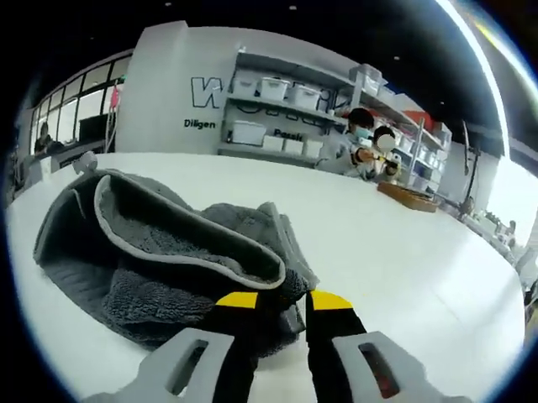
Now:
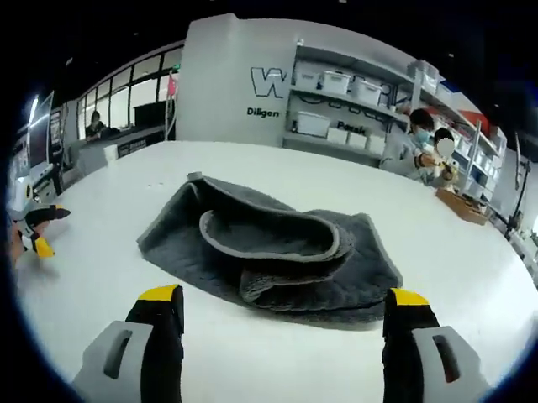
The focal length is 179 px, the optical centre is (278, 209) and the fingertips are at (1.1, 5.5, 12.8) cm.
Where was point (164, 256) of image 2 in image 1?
[58, 270]
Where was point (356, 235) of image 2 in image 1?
[253, 229]
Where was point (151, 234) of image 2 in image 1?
[43, 241]
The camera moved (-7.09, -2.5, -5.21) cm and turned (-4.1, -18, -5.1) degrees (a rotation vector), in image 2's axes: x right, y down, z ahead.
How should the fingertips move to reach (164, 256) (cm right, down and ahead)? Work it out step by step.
In image 1: (58, 270)
Lens distortion: too large to triangulate
Estimated depth ≈ 19.8 cm
Right of the camera ≈ -15.3 cm
Down from the camera ≈ 6.3 cm
Offset = (right, down, depth) - fingertips = (-15.3, 6.3, 19.8) - (1.1, 5.5, 12.8) = (-16.4, 0.8, 7.0) cm
Between the fingers? no
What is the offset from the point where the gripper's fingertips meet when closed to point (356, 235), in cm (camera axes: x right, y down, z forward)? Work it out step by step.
In image 1: (253, 229)
Lens distortion: too large to triangulate
Estimated depth ≈ 23.0 cm
Right of the camera ≈ 10.9 cm
Down from the camera ≈ 3.6 cm
Offset = (right, down, depth) - fingertips = (10.9, 3.6, 23.0) - (1.1, 5.5, 12.8) = (9.8, -1.9, 10.2) cm
Between the fingers? no
